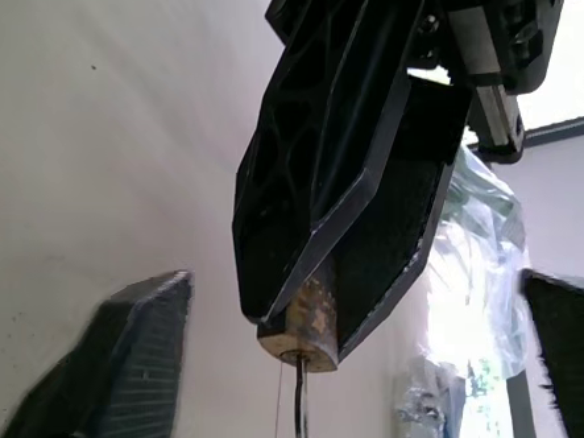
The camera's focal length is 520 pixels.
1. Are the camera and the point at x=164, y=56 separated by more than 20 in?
No.
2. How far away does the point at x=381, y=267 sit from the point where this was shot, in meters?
0.116 m.
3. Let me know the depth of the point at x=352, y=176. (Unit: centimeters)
8.8 cm.
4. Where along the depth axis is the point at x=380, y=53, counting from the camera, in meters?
0.096 m.
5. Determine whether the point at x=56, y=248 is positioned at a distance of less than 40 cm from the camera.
Yes.
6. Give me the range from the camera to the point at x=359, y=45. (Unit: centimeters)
9.5 cm.
